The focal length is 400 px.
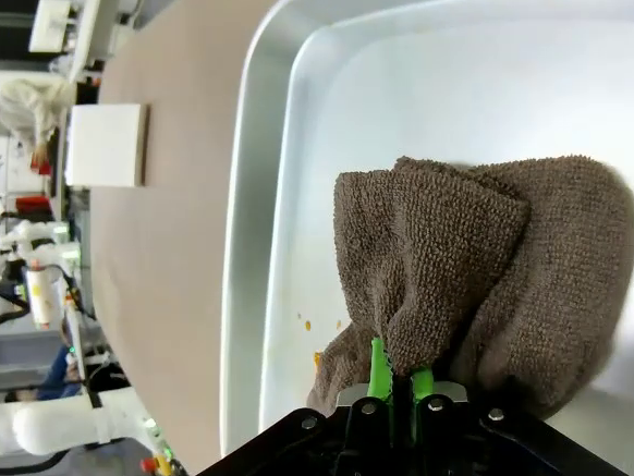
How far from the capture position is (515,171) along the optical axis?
0.114 meters

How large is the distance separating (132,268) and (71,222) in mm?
1949

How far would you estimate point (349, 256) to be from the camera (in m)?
0.143

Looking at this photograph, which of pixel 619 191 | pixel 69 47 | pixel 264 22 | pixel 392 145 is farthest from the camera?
pixel 69 47

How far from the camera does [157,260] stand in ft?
1.396

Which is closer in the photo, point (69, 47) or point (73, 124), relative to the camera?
point (73, 124)

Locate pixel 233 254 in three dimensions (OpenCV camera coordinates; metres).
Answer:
(-0.051, 0.010, 0.240)

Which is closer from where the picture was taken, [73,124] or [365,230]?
[365,230]

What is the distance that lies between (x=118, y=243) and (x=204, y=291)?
1.123ft

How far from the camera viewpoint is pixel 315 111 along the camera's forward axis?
212 mm

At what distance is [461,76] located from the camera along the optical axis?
0.144 m

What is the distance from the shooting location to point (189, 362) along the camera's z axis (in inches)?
14.39

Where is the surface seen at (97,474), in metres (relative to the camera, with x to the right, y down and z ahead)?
(-1.937, 2.056, 2.677)

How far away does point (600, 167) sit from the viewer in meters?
0.098

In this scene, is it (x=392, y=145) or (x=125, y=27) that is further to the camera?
(x=125, y=27)

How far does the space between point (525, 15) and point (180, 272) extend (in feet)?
1.136

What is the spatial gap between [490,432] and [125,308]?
0.598 metres

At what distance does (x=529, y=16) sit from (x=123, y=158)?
45.8 centimetres

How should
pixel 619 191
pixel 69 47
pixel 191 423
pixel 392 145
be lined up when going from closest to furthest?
1. pixel 619 191
2. pixel 392 145
3. pixel 191 423
4. pixel 69 47

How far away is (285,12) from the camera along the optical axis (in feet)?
0.646

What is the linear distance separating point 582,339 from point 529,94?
0.086m

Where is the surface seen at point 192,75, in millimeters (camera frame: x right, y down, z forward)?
(-118, -154, 345)

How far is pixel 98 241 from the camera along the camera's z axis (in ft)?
2.431
